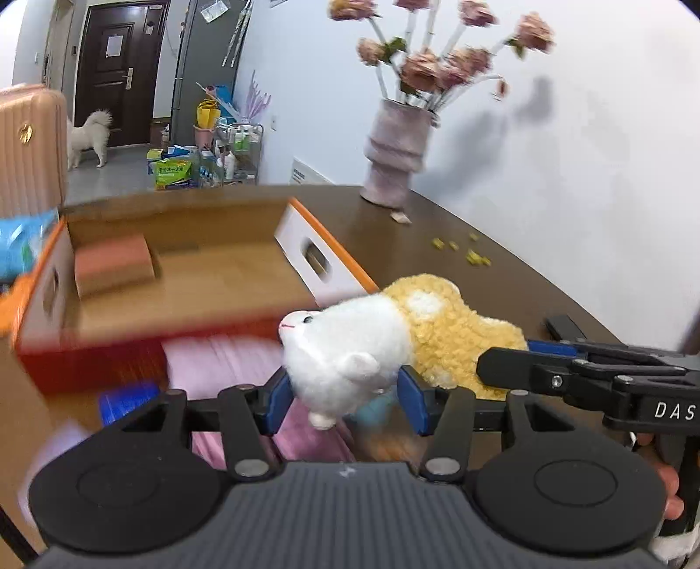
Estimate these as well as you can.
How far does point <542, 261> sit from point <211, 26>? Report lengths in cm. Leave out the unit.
296.4
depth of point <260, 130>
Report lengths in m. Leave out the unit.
1.834
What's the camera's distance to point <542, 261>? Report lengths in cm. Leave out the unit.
62.7
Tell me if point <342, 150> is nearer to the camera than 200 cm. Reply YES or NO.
YES
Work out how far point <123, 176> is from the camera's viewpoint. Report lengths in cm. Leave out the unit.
244.7
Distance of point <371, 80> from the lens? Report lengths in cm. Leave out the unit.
100.3
